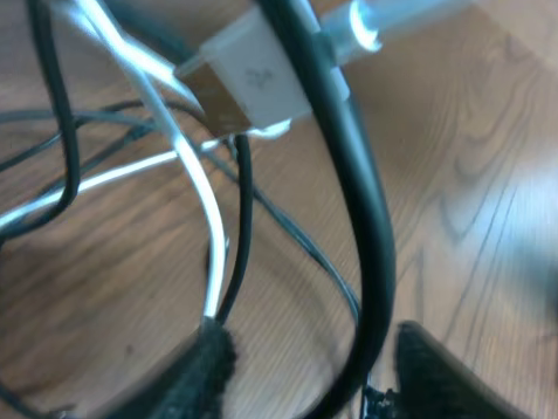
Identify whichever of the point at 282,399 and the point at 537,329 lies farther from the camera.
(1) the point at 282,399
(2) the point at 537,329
2
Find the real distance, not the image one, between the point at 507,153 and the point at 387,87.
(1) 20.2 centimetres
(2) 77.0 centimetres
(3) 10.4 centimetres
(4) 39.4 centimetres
1
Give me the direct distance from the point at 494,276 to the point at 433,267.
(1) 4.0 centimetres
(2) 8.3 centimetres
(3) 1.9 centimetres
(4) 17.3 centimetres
2
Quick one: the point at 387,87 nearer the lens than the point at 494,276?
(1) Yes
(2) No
2
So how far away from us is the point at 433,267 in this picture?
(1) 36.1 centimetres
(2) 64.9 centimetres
1
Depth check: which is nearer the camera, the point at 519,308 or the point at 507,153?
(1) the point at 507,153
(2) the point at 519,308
2
